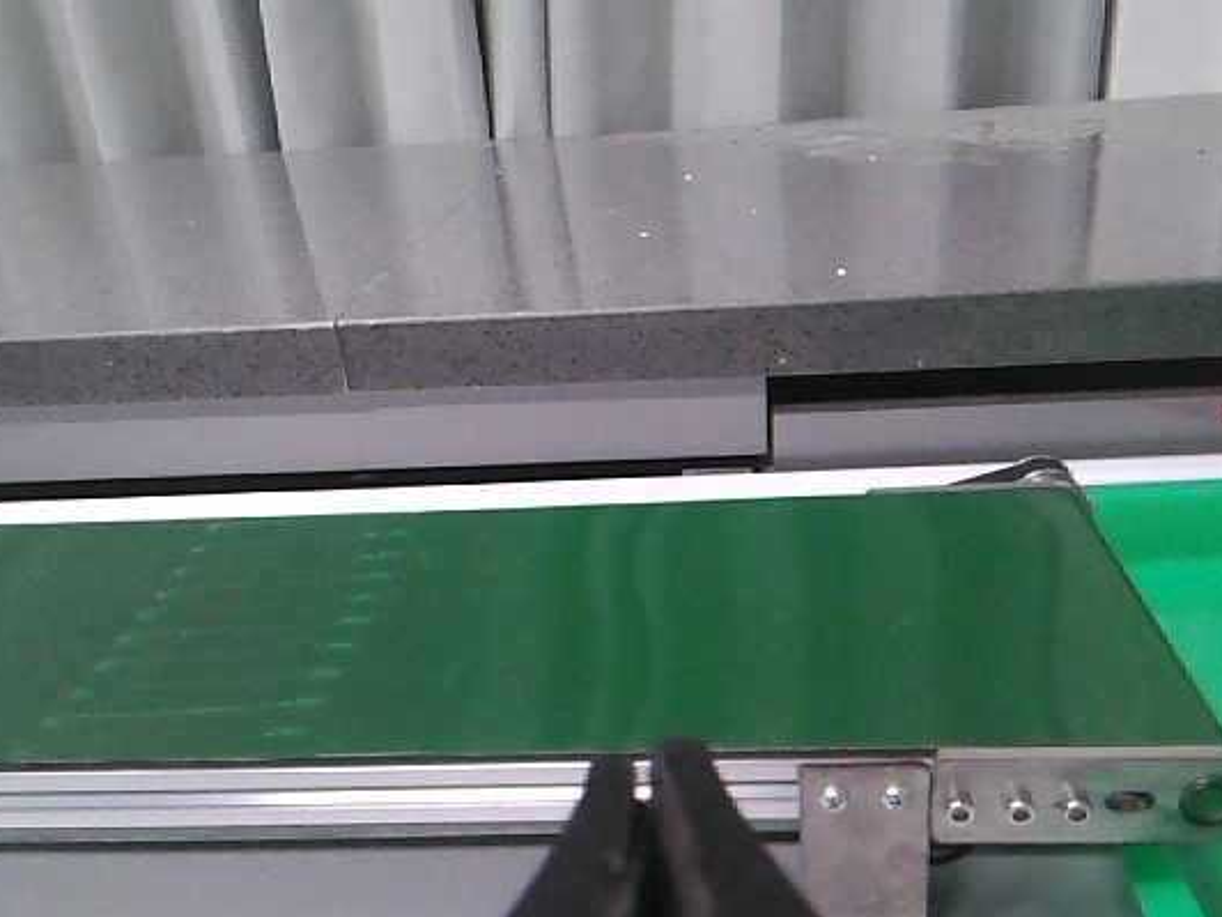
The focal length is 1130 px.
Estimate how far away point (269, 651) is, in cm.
35.8
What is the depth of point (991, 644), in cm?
33.4
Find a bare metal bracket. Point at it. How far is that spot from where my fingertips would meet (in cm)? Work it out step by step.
Where the fingertips would meet: at (667, 835), depth ≈ 11.7 cm
Bare metal bracket: at (862, 810), depth ≈ 29.8 cm
Ahead = object depth - fingertip depth = 29.8 - 11.7 = 18.1 cm
Right of the fingertips ≈ 5.6 cm
Down from the fingertips ≈ 4.3 cm
Total distance = √(ahead² + right² + down²) = √(18.1² + 5.6² + 4.3²) = 19.4 cm
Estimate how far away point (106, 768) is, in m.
0.31
